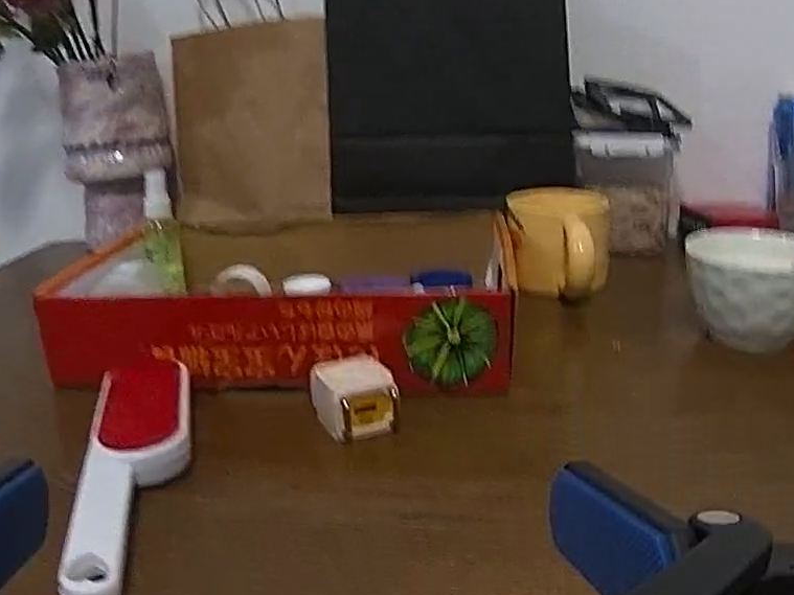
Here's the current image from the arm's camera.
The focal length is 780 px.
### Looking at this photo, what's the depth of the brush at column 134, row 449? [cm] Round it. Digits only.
40

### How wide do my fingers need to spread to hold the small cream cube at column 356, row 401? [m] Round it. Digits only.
0.05

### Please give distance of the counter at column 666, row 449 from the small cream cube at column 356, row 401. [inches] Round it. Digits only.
7

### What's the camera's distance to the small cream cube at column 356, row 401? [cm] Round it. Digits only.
44

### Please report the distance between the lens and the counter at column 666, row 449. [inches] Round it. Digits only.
16

